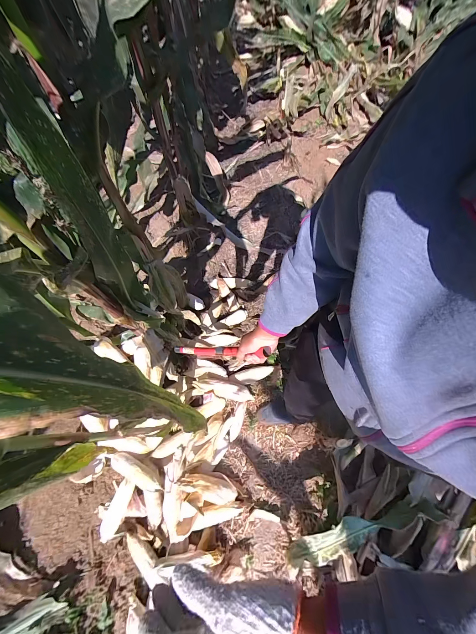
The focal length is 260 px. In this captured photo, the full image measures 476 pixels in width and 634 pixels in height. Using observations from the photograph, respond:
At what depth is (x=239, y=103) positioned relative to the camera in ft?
6.672

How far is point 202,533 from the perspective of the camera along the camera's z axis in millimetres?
1021

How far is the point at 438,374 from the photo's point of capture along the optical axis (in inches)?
7.56

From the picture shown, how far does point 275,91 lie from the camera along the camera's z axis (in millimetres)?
2047

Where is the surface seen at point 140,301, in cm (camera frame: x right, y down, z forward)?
(-28.9, -4.5, 77.7)

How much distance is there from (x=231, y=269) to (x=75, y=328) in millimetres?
898

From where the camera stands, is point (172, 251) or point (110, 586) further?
point (172, 251)

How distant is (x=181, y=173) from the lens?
145.5 cm

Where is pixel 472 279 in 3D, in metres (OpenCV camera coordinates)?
(0.144, -0.023, 0.161)

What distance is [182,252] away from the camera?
157.6cm

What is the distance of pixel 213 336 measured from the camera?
4.273 ft

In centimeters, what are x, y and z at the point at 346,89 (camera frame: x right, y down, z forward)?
(74.2, -155.8, 179.5)

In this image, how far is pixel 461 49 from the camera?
0.484 ft

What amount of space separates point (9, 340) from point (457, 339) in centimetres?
25.8

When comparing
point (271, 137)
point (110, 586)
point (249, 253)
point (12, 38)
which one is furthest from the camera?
point (271, 137)

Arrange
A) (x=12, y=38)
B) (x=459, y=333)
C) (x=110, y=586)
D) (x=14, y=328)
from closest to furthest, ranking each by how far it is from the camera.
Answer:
(x=14, y=328), (x=459, y=333), (x=12, y=38), (x=110, y=586)

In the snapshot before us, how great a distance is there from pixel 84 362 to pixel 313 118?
7.546 ft

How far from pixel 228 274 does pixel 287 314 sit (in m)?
1.075

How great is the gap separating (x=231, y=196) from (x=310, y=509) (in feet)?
5.660

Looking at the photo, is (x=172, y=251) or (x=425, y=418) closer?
(x=425, y=418)

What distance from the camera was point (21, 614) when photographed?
828 mm

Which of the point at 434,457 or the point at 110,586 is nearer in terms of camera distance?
the point at 434,457

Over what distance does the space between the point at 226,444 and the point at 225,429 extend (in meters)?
0.061
